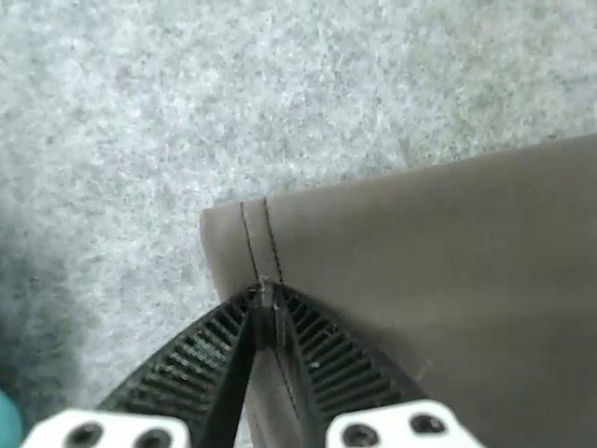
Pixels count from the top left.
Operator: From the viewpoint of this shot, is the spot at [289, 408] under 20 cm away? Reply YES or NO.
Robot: YES
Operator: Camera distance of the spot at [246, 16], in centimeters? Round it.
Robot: 12
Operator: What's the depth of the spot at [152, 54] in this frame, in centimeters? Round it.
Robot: 12
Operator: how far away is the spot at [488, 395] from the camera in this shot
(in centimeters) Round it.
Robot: 12
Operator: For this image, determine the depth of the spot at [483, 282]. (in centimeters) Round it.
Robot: 12
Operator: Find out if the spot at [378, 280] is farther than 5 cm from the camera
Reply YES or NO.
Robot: YES
